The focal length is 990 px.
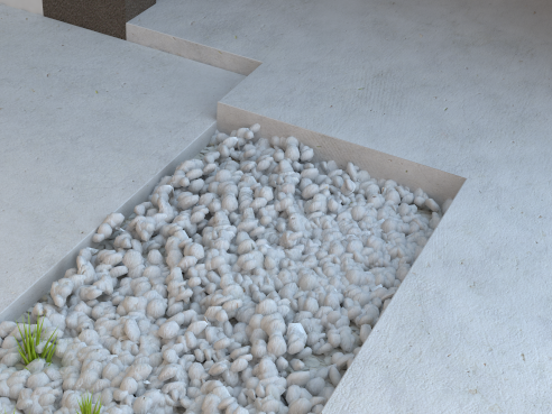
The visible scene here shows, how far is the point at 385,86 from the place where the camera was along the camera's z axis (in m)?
2.81

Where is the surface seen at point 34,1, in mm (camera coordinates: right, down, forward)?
(-766, -651, 3160)

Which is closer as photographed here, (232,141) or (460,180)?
(460,180)

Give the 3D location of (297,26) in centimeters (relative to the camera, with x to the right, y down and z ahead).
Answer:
(7, -56, 309)

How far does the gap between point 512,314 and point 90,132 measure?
3.98 feet

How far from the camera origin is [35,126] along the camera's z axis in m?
2.63

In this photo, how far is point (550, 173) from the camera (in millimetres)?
2490

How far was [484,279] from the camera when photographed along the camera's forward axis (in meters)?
2.13

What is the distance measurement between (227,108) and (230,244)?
51cm

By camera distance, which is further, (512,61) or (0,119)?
(512,61)

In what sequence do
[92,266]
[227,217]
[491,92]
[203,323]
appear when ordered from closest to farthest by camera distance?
[203,323]
[92,266]
[227,217]
[491,92]

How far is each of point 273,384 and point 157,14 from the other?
1.57 m

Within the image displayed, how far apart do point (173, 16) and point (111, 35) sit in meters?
0.20

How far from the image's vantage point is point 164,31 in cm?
300

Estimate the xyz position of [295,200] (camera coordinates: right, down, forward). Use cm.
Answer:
(5, -2, 245)

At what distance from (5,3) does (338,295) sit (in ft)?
5.55

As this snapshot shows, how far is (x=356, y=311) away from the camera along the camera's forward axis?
2124 millimetres

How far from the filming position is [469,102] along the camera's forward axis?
2.76 metres

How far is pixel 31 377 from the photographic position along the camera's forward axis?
6.29ft

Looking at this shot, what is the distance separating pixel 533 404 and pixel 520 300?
11.8 inches

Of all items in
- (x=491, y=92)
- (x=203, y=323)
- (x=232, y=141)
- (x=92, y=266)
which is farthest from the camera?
(x=491, y=92)

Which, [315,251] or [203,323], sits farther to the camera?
[315,251]

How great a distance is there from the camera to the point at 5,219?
90.3 inches
